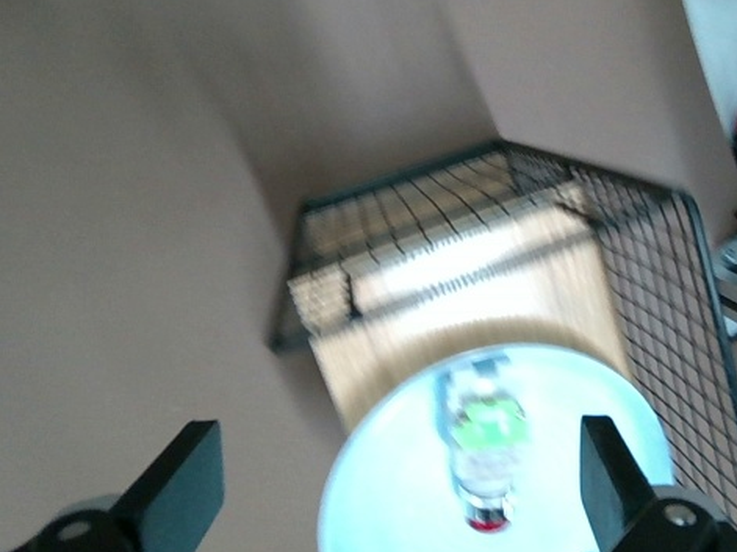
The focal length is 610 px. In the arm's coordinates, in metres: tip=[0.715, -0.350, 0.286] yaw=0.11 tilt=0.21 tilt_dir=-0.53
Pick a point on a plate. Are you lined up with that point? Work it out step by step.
Plate: at (391, 527)
Spot straight below the gripper: (375, 275)
Gap right in the picture ≈ 0.002 m
Gap up in the picture ≈ -0.133 m
Picture right, in the arm's axes = (cos(yaw), sin(yaw)) = (cos(0.11), sin(0.11)) = (0.994, 0.110)
Picture up, in the arm's axes = (-sin(yaw), cos(yaw)) = (-0.110, 0.994)
Move = gap right × picture right + gap up × picture up = 0.002 × (0.994, 0.110) + (-0.133) × (-0.110, 0.994) = (0.017, -0.132) m
Target = tip + move = (0.715, -0.350) + (0.017, -0.132) = (0.732, -0.482) m
Length of the move = √(0.017² + (-0.132)²) = 0.133 m
Lined up (within 0.02 m)? 0.133 ≥ 0.02, so no
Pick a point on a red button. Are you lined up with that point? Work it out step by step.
Red button: at (485, 443)
Spot straight below the gripper: (375, 275)
Gap right in the picture ≈ 0.048 m
Gap up in the picture ≈ -0.078 m
Picture right, in the arm's axes = (cos(yaw), sin(yaw)) = (cos(0.11), sin(0.11)) = (0.994, 0.110)
Picture up, in the arm's axes = (-sin(yaw), cos(yaw)) = (-0.110, 0.994)
Move = gap right × picture right + gap up × picture up = 0.048 × (0.994, 0.110) + (-0.078) × (-0.110, 0.994) = (0.056, -0.072) m
Target = tip + move = (0.715, -0.350) + (0.056, -0.072) = (0.771, -0.422) m
Length of the move = √(0.056² + (-0.072)²) = 0.091 m
Lined up (within 0.02 m)? 0.091 ≥ 0.02, so no
